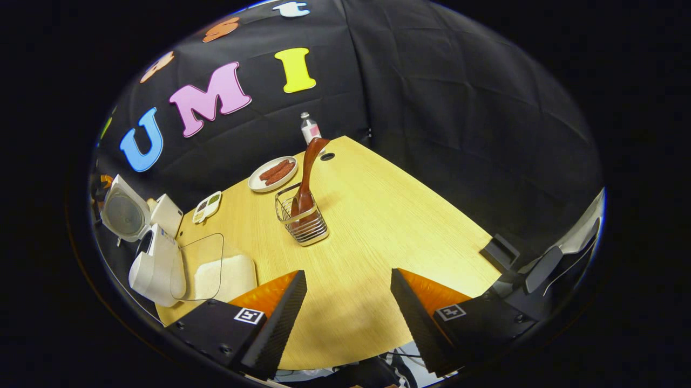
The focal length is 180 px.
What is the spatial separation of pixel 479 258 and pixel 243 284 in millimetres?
455

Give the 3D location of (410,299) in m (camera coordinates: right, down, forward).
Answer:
(0.043, 0.076, 0.091)

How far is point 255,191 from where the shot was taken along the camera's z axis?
22.28 inches

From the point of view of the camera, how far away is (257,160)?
0.75 meters

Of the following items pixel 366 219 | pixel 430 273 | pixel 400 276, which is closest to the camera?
pixel 400 276

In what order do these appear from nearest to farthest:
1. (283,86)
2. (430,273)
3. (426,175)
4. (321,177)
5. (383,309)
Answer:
(383,309) → (430,273) → (321,177) → (283,86) → (426,175)

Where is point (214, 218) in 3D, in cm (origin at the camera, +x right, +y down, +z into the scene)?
(-48.9, 8.1, 50.5)

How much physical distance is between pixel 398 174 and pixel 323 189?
0.700 feet

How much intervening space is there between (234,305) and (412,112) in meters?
0.89

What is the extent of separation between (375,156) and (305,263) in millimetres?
429

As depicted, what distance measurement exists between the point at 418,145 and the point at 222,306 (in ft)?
2.98

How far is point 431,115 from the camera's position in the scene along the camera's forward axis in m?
0.60

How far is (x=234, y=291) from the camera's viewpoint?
0.820 ft

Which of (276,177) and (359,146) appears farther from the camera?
(359,146)

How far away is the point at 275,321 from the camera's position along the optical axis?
65 millimetres

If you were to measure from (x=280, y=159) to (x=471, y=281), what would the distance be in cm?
74.2

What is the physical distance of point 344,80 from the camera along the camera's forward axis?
0.72 m

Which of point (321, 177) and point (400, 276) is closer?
point (400, 276)

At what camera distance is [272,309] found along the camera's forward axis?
78 mm

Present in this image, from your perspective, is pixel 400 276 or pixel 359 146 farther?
pixel 359 146

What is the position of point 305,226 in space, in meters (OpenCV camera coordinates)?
(-0.074, 0.055, 0.308)

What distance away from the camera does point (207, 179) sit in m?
0.64

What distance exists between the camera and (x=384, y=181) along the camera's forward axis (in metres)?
0.45
